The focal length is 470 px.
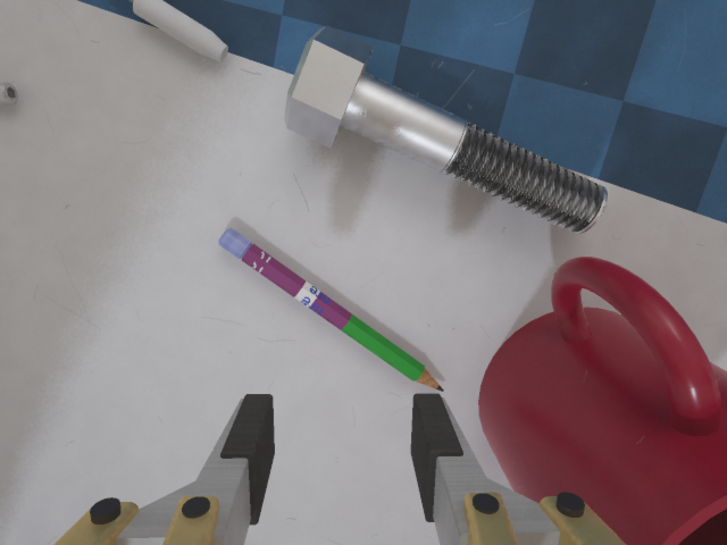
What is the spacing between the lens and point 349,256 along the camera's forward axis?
188mm

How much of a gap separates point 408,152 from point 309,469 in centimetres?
14.4

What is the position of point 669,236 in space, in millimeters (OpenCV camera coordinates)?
(126, -15, 191)

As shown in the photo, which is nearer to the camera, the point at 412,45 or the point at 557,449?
the point at 557,449

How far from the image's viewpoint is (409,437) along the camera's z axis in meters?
0.207

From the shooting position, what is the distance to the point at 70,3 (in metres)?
0.164

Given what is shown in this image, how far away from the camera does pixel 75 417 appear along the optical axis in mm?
199

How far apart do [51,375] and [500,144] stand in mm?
200

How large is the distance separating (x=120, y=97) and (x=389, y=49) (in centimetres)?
10.0

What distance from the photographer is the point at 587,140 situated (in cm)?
18.2

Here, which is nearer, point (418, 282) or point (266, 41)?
point (266, 41)

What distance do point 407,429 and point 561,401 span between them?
0.079 meters

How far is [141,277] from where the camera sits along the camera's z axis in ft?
0.612

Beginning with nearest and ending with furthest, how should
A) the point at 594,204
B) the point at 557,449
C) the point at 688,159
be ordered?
the point at 557,449
the point at 594,204
the point at 688,159

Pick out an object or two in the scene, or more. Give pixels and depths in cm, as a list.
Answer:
- pencil (325, 307): 18.4 cm
- mug (612, 410): 13.0 cm
- plug (181, 27): 15.9 cm
- bolt (428, 134): 15.4 cm

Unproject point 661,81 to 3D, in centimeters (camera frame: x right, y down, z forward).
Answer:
(11.4, -7.3, 17.8)

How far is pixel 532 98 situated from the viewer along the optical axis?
0.177 metres

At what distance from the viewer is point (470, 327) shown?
197 millimetres
